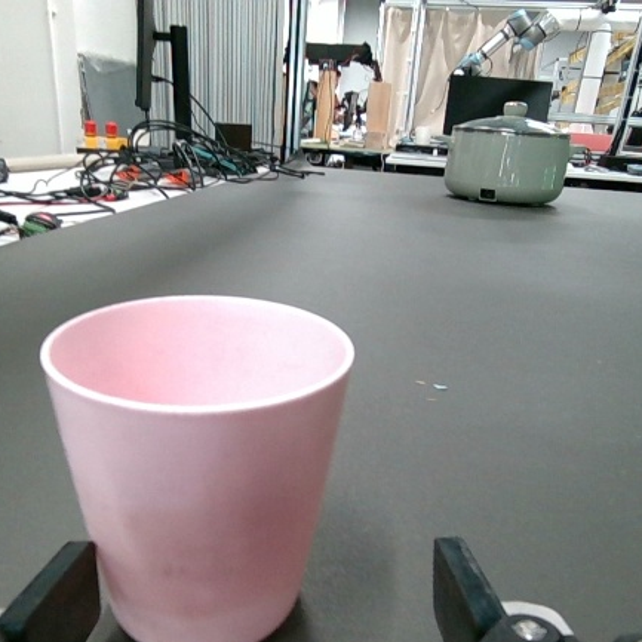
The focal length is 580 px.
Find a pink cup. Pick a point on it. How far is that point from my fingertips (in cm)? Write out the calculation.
Where the fingertips would meet: pixel (269, 579), depth ≈ 16.4 cm
Pink cup: pixel (187, 488), depth ≈ 11.9 cm
Ahead = object depth − fingertip depth = 11.9 − 16.4 = -4.5 cm
Right of the fingertips ≈ -1.4 cm
Down from the fingertips ≈ -3.6 cm
Straight-line distance = √(ahead² + right² + down²) = √((-4.5)² + (-1.4)² + (-3.6)²) = 5.9 cm
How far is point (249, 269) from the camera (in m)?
0.548
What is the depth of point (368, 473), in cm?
23.8
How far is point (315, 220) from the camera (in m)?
0.848
